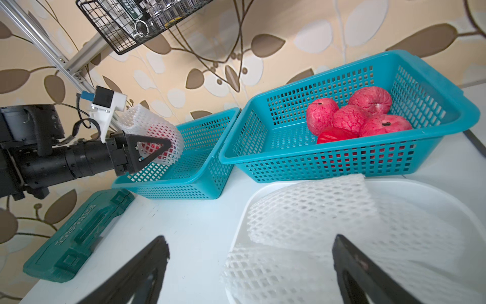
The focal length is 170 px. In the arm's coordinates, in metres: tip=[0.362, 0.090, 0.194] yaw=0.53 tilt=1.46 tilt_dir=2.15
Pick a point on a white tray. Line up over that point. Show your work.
White tray: at (446, 200)
Going straight down, the gripper lands: below the image
Gap right in the image ≈ 0.164 m
Gap up in the image ≈ 0.064 m
Image right, in the arm's axes = (cos(yaw), sin(yaw)) = (cos(0.53), sin(0.53)) = (0.863, 0.506)
Image up, in the arm's axes = (-sin(yaw), cos(yaw)) = (-0.506, 0.863)
Move = gap right · image right + gap up · image up = 0.164 · (0.863, 0.506) + 0.064 · (-0.506, 0.863) = (0.109, 0.138) m
Target = tip + move = (0.362, 0.090) + (0.109, 0.138) = (0.471, 0.228) m
Distance to move = √(0.109² + 0.138²) = 0.176 m
Lined up before the move (within 0.02 m)? 0.176 ≥ 0.02, so no
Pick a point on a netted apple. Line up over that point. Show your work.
Netted apple: at (150, 126)
Going straight down, the gripper lands: below the image
Gap right in the image ≈ -0.184 m
Gap up in the image ≈ 0.235 m
Image right, in the arm's axes = (cos(yaw), sin(yaw)) = (cos(0.53), sin(0.53)) = (0.863, 0.506)
Image up, in the arm's axes = (-sin(yaw), cos(yaw)) = (-0.506, 0.863)
Move = gap right · image right + gap up · image up = -0.184 · (0.863, 0.506) + 0.235 · (-0.506, 0.863) = (-0.278, 0.110) m
Target = tip + move = (0.362, 0.090) + (-0.278, 0.110) = (0.084, 0.200) m
Distance to move = √((-0.278)² + 0.110²) = 0.299 m
Lined up before the move (within 0.02 m)? 0.299 ≥ 0.02, so no
